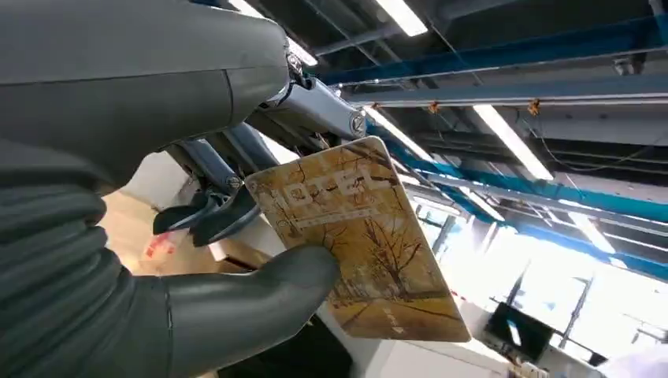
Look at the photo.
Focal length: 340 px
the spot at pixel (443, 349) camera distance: 14.6 inches
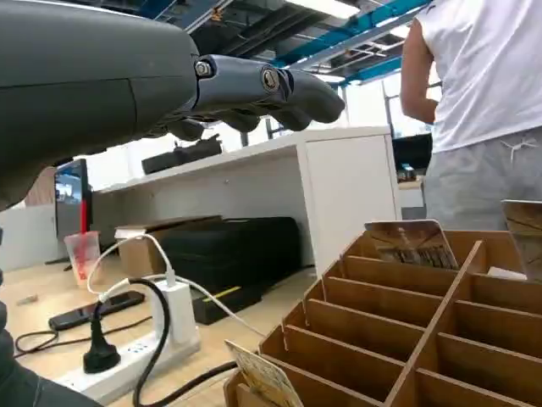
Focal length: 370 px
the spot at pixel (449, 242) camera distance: 11.4 inches
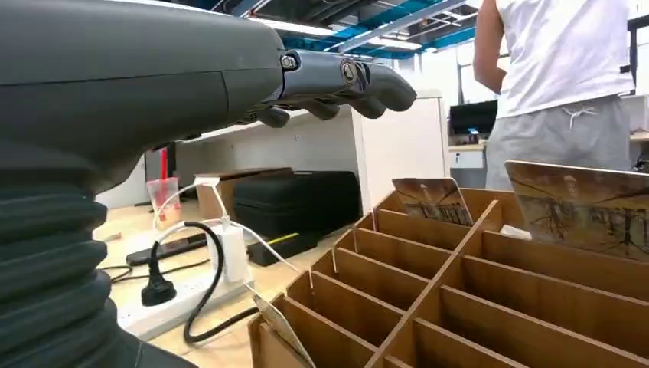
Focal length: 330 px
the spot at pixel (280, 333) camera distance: 8.9 inches
